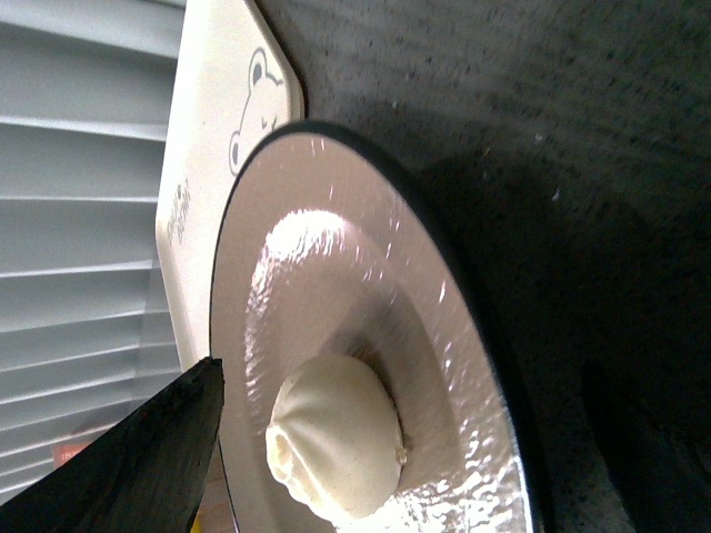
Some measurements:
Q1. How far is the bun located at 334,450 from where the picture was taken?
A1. 14.1 cm from the camera.

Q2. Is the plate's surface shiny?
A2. Yes, the plate's surface is shiny and reflects light.

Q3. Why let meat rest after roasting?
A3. to keep its juices in

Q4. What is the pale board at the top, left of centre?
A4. a board with a bear drawing

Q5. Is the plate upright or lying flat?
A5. lying flat

